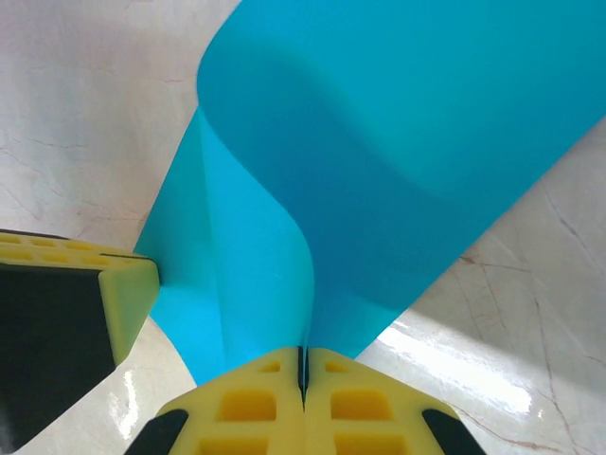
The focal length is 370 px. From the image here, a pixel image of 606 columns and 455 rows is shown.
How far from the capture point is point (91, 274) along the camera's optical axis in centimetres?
11.5

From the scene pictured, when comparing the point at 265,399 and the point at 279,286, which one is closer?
the point at 265,399

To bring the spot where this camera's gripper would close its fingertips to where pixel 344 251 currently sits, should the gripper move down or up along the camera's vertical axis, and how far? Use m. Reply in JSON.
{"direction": "up", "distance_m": 0.028}

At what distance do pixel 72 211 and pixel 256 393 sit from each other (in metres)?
0.157

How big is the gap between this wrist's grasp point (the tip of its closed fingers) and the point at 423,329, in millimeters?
39

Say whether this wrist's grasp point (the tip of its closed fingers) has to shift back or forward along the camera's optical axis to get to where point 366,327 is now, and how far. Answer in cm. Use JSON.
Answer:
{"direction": "forward", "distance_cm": 2.4}

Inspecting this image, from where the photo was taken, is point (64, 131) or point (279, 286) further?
point (64, 131)

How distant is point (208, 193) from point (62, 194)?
3.80 inches

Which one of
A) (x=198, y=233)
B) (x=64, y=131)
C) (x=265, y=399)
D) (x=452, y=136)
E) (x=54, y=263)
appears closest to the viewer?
(x=265, y=399)

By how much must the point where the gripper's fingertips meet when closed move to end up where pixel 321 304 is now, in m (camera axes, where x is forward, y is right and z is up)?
(0.028, 0.006, 0.010)

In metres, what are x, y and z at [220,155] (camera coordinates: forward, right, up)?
(0.129, -0.027, 0.025)

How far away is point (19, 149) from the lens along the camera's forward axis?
194mm

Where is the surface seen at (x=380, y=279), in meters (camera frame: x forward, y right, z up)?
(0.111, 0.024, -0.015)

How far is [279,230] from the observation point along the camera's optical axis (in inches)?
4.78

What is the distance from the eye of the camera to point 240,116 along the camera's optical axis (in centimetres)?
12.3

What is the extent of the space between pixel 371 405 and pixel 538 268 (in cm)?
5.5

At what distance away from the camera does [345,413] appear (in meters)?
0.072

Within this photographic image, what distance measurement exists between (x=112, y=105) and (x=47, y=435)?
9.07 inches

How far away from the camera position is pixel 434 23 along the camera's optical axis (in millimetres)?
89

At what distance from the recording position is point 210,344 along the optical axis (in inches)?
5.96

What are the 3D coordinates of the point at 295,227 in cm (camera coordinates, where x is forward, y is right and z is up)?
(11.9, -0.1, 0.1)

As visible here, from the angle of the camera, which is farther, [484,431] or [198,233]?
[198,233]

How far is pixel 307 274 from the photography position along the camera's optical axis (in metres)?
0.120

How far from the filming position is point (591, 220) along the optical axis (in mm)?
84

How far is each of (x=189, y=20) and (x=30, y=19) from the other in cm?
9.6

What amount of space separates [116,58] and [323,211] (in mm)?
106

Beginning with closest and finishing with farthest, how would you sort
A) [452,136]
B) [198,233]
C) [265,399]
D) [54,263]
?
[265,399] < [452,136] < [54,263] < [198,233]
